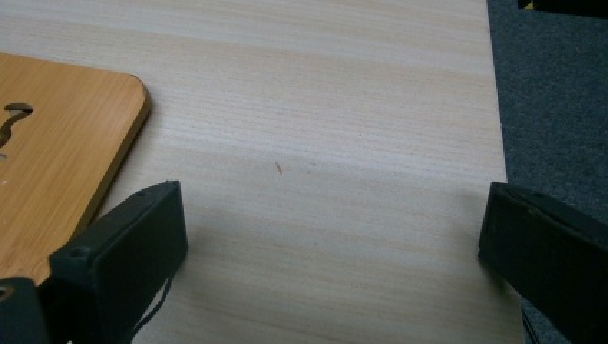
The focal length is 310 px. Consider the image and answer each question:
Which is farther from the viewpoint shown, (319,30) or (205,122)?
(319,30)

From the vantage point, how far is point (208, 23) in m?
0.144

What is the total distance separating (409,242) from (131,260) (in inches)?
3.05

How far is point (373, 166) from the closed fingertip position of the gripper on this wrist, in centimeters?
1.8

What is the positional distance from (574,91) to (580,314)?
3.529ft

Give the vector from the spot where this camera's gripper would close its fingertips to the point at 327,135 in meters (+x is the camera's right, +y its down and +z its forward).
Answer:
(0.000, -0.020, 0.004)

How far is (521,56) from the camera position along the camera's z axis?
90.5 centimetres

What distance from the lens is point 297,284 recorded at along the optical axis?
9.3 cm

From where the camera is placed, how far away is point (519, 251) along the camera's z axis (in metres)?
0.072

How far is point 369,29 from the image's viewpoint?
0.465 ft

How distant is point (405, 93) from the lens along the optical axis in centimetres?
12.5

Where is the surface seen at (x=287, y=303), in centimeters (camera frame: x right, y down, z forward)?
(-0.5, 3.8, 9.1)

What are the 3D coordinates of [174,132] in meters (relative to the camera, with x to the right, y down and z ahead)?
(-0.049, -0.015, 0.117)

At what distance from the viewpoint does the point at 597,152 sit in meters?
0.765

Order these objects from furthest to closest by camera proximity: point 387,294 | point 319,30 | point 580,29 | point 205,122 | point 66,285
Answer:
1. point 580,29
2. point 319,30
3. point 205,122
4. point 387,294
5. point 66,285

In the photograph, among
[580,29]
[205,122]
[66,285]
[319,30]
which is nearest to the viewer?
[66,285]

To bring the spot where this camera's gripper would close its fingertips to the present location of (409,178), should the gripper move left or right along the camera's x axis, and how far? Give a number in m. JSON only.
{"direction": "right", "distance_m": 0.028}

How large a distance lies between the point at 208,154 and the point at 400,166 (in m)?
0.069

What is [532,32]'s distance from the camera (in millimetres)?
948

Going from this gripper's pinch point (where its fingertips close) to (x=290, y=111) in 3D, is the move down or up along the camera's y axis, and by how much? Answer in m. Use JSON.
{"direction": "up", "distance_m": 0.030}

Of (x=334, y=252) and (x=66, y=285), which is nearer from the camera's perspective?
(x=66, y=285)

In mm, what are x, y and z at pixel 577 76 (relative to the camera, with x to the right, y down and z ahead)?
(769, -267, 870)

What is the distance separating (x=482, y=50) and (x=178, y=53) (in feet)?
0.435

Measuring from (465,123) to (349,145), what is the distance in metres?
0.046

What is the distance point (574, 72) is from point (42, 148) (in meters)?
1.185

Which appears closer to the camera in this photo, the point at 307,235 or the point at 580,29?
the point at 307,235

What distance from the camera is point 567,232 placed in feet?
0.202
